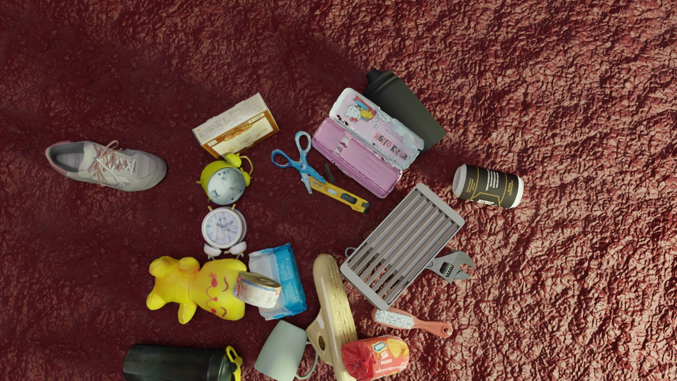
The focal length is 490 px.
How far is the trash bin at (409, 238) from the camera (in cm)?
95.4
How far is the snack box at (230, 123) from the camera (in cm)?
96.9
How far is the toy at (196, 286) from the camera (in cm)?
97.1
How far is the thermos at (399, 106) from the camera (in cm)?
100.8
